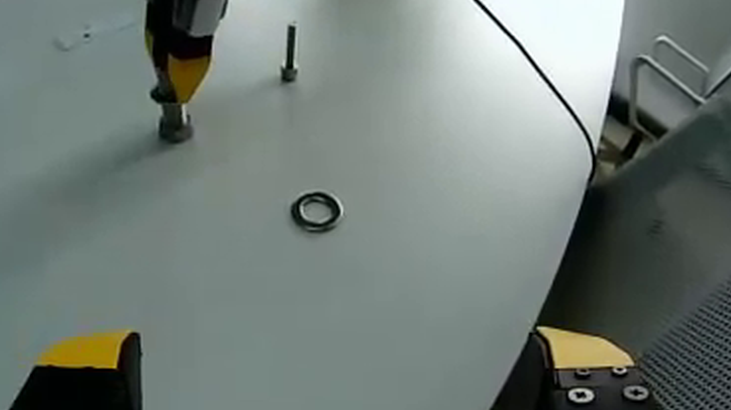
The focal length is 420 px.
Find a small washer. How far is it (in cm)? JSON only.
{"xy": [319, 197], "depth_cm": 29.7}
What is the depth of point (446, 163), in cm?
34.1
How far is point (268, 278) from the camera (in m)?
0.242
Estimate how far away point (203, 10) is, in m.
0.246
